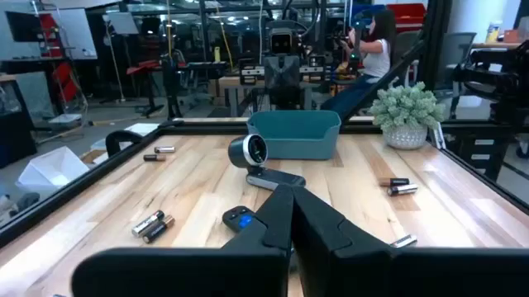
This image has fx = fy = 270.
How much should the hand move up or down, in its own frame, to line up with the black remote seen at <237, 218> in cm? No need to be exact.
In the end effector frame, the vertical misalignment between the approach axis and the black remote seen at <237, 218> is 16 centimeters down.
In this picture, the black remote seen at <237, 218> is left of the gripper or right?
In this image, the black remote seen at <237, 218> sits on the gripper's left.
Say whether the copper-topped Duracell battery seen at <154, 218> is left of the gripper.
yes
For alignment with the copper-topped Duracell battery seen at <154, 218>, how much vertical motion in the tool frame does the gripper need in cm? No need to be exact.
The vertical component of the copper-topped Duracell battery seen at <154, 218>'s offset from the gripper axis, in the wrist image, is 17 centimeters down.
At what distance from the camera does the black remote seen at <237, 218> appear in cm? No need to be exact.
The black remote seen at <237, 218> sits 37 centimeters from the camera.
